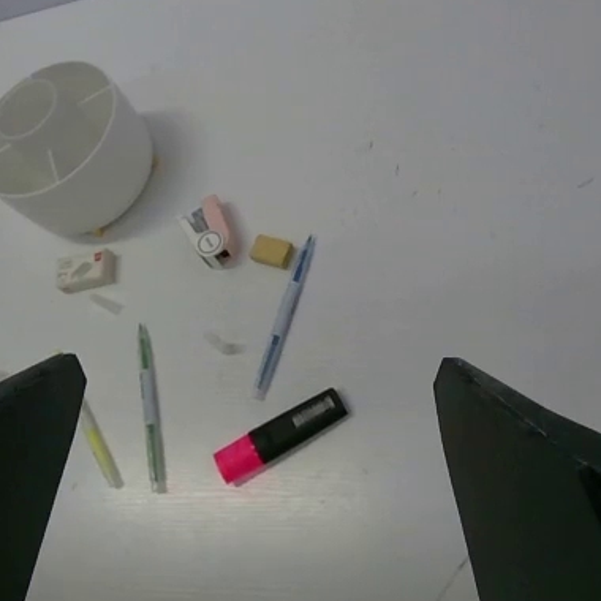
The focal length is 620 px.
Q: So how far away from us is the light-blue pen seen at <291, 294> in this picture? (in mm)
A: Approximately 512 millimeters.
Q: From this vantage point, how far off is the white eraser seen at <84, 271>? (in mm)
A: Roughly 575 millimeters.
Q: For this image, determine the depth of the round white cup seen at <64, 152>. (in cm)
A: Close to 54.4 centimeters.
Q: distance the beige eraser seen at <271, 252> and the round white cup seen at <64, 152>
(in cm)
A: About 20.4 centimeters apart.
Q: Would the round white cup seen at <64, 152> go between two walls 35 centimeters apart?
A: Yes.
